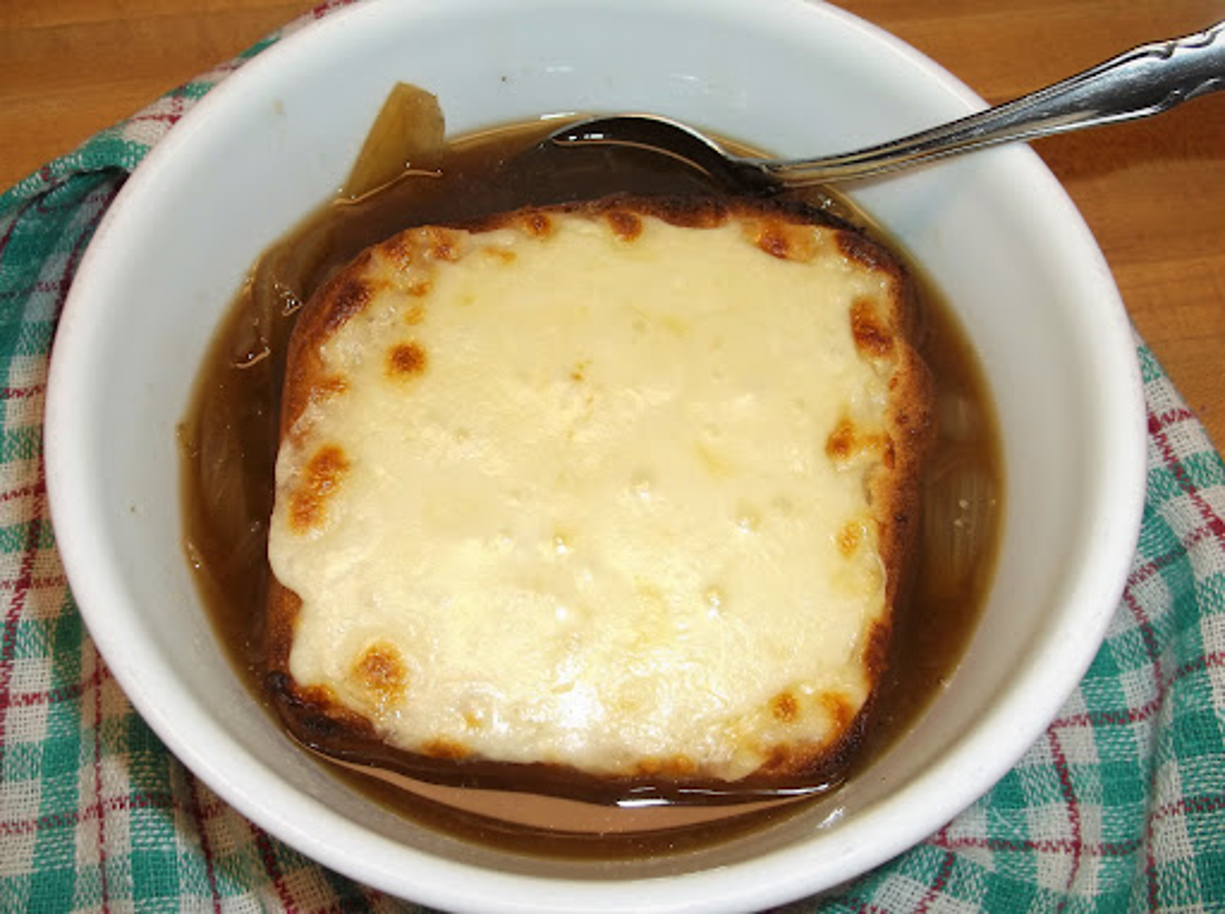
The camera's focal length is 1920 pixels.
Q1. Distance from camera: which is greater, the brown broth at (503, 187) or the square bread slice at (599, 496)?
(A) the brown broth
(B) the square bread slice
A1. A

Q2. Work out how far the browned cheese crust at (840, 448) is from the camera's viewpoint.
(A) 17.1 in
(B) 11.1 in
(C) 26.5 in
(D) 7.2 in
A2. B

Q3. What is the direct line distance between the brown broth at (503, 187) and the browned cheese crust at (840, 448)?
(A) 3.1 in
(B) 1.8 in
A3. A

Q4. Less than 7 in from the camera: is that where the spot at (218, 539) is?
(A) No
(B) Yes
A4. A

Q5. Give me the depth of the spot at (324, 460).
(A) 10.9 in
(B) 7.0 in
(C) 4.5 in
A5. A

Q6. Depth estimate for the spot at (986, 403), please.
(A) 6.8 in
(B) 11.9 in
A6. B

